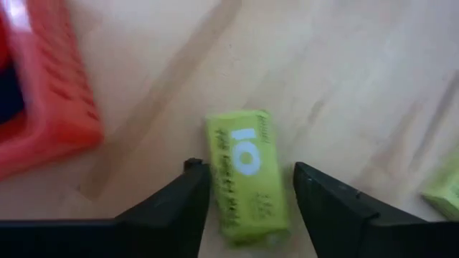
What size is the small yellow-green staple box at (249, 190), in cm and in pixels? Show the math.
Real size ≈ 5.7 cm
Edges: (235, 112), (258, 241)
Size in the image = sqrt((258 - 235)^2 + (241 - 112)^2) = 131 px
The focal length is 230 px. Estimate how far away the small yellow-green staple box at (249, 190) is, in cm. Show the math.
Depth = focal length * real size / size in the image = 230 * 5.7 / 131 = 10.0 cm
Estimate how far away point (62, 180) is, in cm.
10.9
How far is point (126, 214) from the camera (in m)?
0.061
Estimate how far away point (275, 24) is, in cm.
13.6
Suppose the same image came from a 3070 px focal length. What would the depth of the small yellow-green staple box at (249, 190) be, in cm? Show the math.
Depth = focal length * real size / size in the image = 3070 * 5.7 / 131 = 133.6 cm
